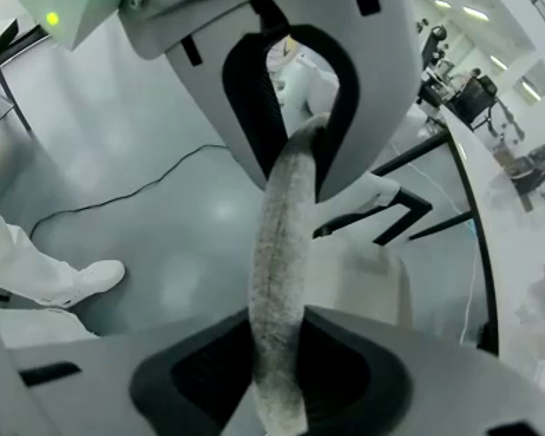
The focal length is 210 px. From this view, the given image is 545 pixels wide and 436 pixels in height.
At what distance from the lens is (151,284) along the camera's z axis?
2.350 feet

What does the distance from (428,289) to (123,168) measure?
1.904 meters

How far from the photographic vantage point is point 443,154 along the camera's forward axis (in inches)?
83.27

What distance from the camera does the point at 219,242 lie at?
863 millimetres

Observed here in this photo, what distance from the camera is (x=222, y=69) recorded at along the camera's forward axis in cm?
5.9

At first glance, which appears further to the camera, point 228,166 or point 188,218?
point 228,166

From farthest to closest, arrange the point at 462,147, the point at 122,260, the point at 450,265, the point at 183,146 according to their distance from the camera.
the point at 450,265
the point at 183,146
the point at 122,260
the point at 462,147

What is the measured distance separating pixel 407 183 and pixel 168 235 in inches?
69.56

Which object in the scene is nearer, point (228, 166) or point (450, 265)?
point (228, 166)

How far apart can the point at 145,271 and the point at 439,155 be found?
299.7cm

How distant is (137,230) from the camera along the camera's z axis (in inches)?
30.54

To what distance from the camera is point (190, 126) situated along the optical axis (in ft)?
3.501

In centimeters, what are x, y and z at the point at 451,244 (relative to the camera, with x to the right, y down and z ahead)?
(148.3, 24.5, 140.0)

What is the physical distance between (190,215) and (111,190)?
0.391 meters

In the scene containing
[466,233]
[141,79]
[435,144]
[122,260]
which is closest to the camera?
[435,144]

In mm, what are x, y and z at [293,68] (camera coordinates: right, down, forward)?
(204, -1473, 1751)

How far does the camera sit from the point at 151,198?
2.777 ft

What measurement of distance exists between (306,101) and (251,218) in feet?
3.860

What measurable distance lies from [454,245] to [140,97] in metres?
2.596

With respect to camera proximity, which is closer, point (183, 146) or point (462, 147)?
point (462, 147)

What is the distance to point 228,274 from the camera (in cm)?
82.6

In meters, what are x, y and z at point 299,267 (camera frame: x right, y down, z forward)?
(0.011, 0.021, 0.085)

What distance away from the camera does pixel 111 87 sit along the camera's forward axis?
1058 millimetres
